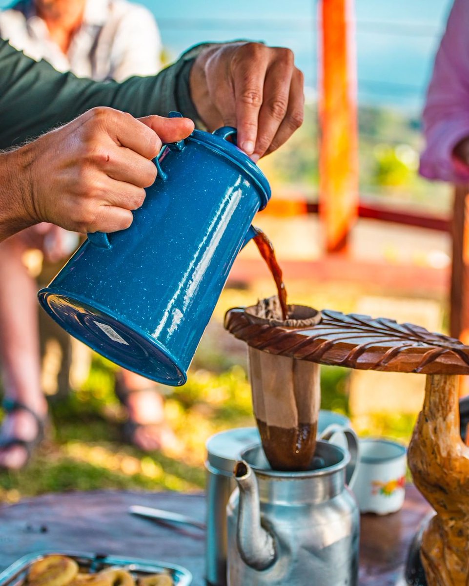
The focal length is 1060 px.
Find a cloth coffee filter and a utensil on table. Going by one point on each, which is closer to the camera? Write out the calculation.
Cloth coffee filter: pixel (284, 392), depth ~ 92.8 cm
Utensil on table: pixel (165, 516), depth ~ 119.9 cm
Depths: 92.8 < 119.9
Closer to the camera: cloth coffee filter
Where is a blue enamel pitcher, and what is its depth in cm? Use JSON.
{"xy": [162, 260], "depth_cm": 87.8}
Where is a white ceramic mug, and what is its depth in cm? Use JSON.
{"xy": [380, 475], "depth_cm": 112.8}
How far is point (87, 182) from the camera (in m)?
0.879
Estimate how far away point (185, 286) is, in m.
0.881
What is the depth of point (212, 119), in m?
1.163
